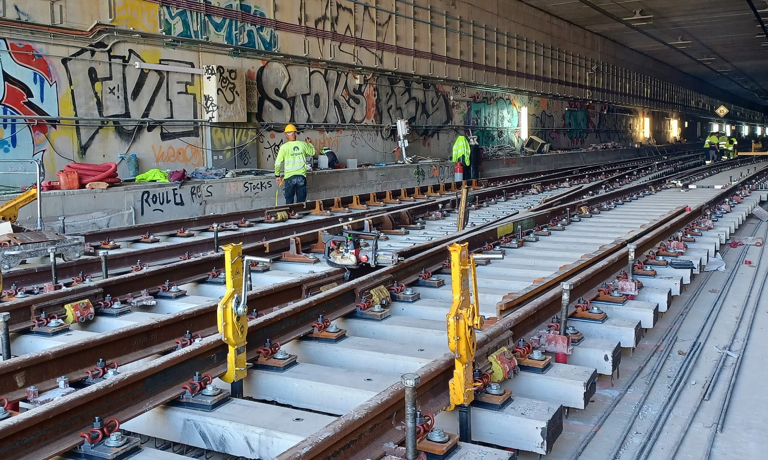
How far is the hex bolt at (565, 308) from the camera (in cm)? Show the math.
Opposite edges: (566, 281), (565, 334)
True span ~ 37.9 cm
Span in the image = sqrt((566 - 565)**2 + (334 - 281)**2) = 53 px
Focal length ~ 670 px
Depth = focal length * true span / span in the image = 670 * 37.9 / 53 = 479.1 cm
